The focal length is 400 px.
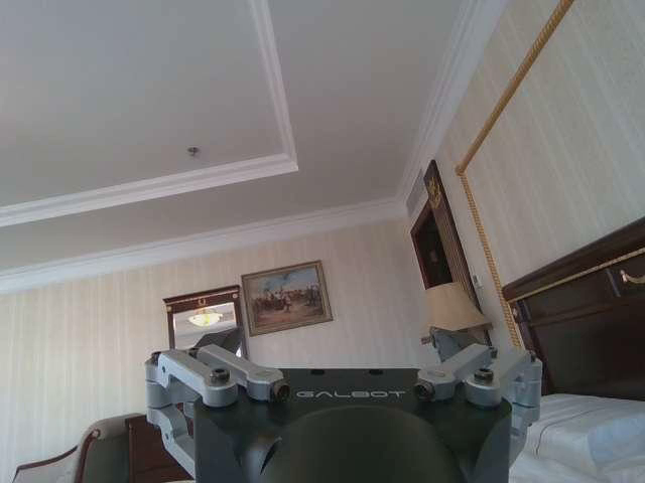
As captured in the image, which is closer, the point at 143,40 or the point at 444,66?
the point at 143,40

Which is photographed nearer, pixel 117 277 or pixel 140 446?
pixel 140 446

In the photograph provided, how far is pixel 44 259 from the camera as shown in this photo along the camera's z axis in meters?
3.82

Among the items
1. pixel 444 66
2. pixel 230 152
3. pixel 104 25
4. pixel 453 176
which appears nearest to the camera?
pixel 104 25

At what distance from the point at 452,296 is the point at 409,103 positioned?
1.28 m

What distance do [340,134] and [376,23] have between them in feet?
3.00

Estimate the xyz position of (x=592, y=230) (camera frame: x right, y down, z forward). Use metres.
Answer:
(0.974, -0.046, 1.391)

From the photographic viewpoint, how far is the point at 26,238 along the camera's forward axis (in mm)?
3358

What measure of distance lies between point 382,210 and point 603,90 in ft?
9.16

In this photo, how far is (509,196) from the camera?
1.93m

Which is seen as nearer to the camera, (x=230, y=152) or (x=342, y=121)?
(x=342, y=121)

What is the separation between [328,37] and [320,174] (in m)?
1.41

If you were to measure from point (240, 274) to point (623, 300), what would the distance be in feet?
10.39

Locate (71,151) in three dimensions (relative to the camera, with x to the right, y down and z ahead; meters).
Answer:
(-1.617, -0.608, 2.566)

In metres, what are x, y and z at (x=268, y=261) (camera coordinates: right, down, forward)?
(-0.488, 0.170, 3.924)

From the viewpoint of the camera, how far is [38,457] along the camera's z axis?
3460 mm

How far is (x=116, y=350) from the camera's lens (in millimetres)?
3717

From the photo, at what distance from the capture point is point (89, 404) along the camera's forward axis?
3.58 metres

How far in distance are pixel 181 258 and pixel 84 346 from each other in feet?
4.03

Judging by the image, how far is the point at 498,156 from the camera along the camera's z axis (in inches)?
77.28

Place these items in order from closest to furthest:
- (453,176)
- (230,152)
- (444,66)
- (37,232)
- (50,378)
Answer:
(444,66)
(453,176)
(230,152)
(37,232)
(50,378)

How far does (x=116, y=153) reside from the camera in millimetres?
2680

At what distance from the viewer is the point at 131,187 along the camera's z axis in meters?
3.08
